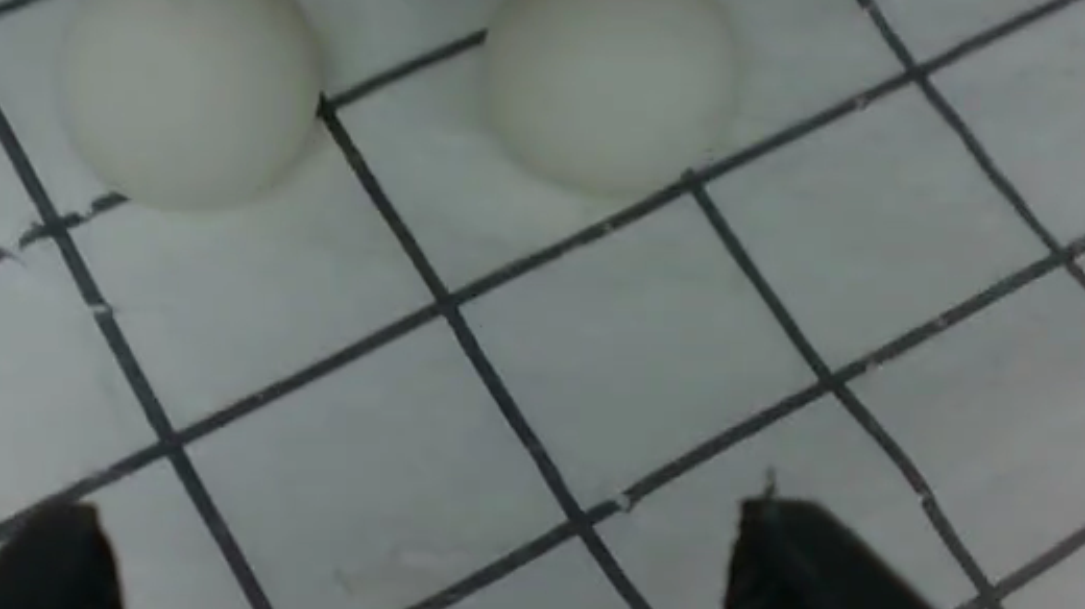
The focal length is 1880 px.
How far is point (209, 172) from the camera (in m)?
0.286
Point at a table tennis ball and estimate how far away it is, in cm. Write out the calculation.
Pixel: (606, 53)
Edge pixels: (485, 70), (739, 70)
Apparent span = 739 - 485 = 254 px
True span ~ 3.9 cm
Depth = focal length * true span / apparent span = 1880 * 3.9 / 254 = 28.9 cm
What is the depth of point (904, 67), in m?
0.331
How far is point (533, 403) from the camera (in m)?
0.291
